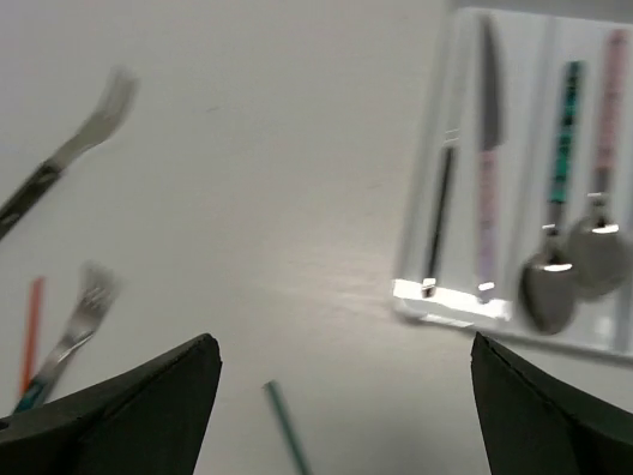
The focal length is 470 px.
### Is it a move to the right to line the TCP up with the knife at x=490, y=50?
yes

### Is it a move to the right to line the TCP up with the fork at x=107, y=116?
no

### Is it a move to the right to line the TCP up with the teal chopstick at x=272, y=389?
no

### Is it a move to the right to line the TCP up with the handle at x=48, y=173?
no

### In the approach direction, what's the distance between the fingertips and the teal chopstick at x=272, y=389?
about 86 millimeters

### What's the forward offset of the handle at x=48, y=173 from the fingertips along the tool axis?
about 245 millimeters

